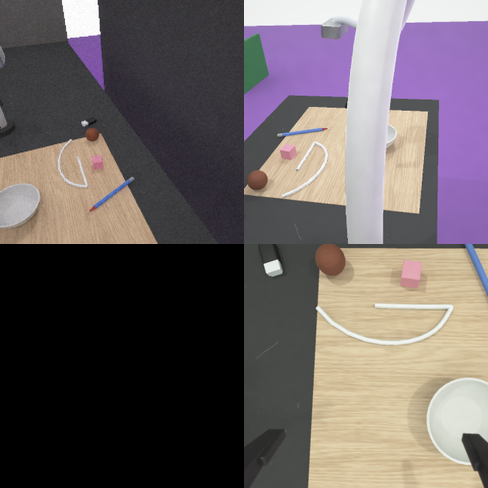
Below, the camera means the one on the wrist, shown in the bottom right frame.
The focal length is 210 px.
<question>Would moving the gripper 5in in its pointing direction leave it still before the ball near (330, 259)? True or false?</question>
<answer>true</answer>
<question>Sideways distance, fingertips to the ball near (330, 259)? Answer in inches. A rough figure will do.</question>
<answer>3in left</answer>
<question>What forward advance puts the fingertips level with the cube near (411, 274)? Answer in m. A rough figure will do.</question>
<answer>0.23m</answer>
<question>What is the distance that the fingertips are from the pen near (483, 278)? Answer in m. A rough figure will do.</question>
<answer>0.30m</answer>
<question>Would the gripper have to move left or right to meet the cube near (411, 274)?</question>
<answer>right</answer>
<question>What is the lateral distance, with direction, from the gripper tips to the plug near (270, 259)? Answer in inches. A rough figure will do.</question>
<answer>7in left</answer>
